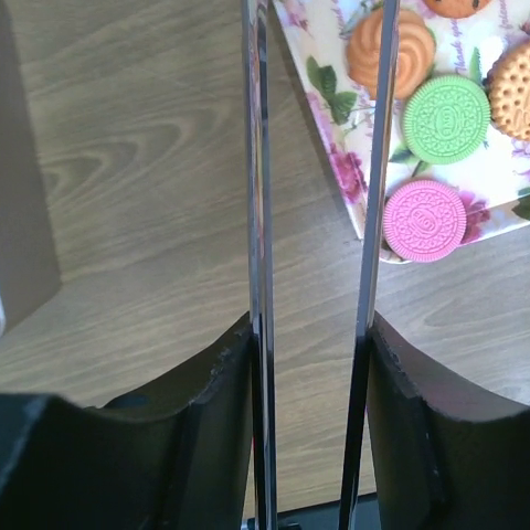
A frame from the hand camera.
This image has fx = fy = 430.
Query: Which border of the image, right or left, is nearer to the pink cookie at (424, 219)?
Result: right
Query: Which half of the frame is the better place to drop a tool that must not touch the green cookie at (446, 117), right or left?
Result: left
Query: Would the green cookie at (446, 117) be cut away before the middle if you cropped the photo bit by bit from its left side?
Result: no
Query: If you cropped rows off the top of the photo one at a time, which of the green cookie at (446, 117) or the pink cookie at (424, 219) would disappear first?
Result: the green cookie
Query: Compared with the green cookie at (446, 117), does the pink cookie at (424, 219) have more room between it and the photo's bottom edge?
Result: no
